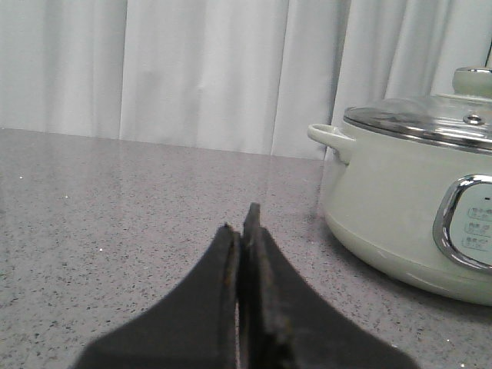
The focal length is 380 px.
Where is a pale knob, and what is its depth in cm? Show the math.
Position in the image: (473, 79)
Opposite edges: (471, 96), (473, 66)
Apparent span = √((473 − 471)² + (96 − 66)²) = 30 px
Real span ≈ 2.6 cm
Distance from the camera = focal length × real span ÷ apparent span = 380 × 2.6 ÷ 30 = 32.9 cm
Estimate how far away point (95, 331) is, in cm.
24.4
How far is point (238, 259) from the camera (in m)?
0.114
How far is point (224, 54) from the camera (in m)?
0.739
